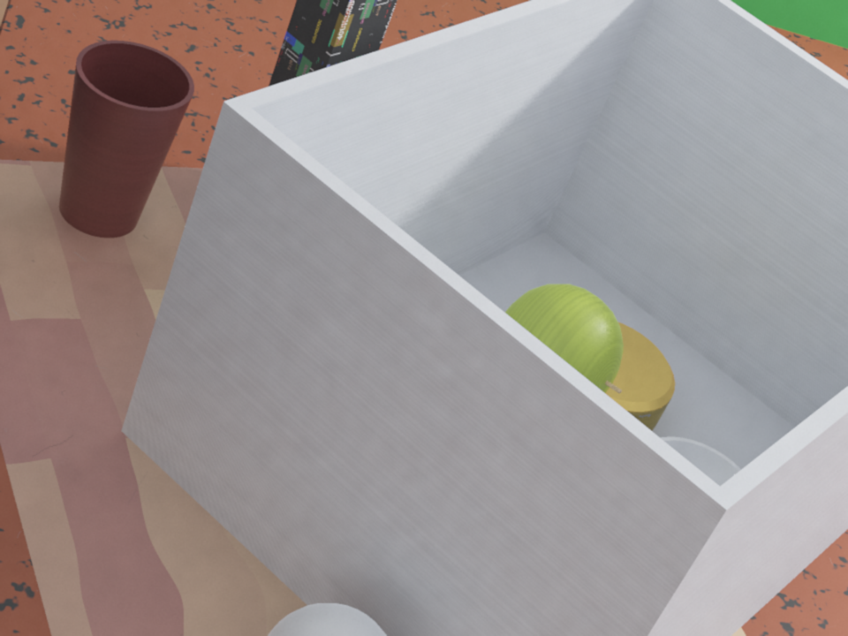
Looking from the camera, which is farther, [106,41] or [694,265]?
[694,265]

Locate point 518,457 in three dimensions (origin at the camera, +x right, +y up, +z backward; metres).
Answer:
(0.042, -0.061, -0.778)

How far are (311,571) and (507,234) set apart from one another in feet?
1.178

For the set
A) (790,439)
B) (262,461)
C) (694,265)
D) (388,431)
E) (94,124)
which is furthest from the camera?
(694,265)

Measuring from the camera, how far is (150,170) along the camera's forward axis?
1044 millimetres

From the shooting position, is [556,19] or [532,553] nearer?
[532,553]

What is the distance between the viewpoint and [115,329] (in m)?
1.012

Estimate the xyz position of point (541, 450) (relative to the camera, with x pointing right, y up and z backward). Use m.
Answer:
(0.051, -0.058, -0.768)

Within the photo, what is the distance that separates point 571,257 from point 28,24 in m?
0.410

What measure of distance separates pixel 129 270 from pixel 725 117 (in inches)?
15.10

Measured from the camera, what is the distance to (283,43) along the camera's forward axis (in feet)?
3.520

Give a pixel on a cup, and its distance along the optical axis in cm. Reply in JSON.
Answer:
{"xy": [119, 133], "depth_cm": 101.3}

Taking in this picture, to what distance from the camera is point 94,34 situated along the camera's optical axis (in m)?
1.238

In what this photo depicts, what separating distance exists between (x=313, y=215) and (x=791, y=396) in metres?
0.456

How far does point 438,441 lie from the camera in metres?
0.805

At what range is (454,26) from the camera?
949 millimetres

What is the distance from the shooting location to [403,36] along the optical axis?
138.0 cm

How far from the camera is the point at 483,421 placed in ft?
2.572
